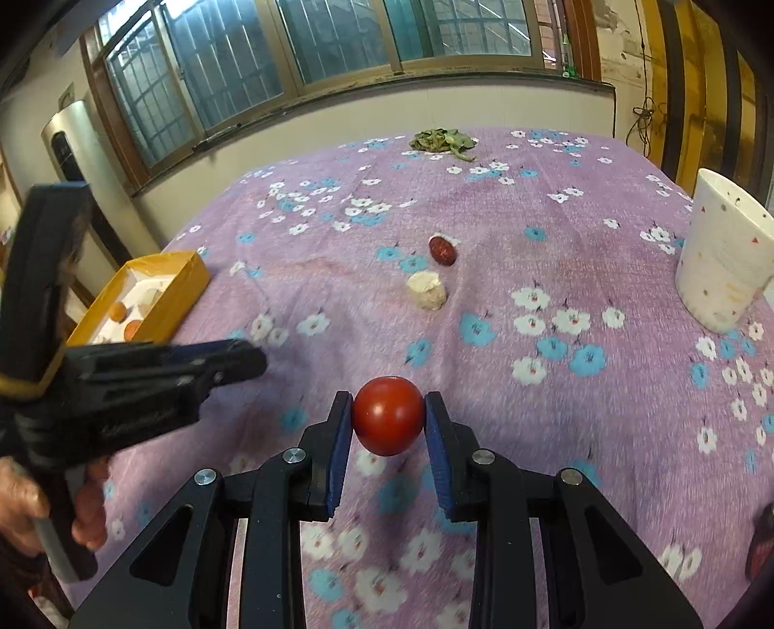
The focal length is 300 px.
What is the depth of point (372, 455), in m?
0.146
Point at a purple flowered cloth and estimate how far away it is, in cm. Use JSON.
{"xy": [565, 346], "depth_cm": 16.0}
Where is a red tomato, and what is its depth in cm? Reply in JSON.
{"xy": [388, 409], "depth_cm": 10.4}
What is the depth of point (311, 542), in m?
0.118
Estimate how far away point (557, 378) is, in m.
0.149
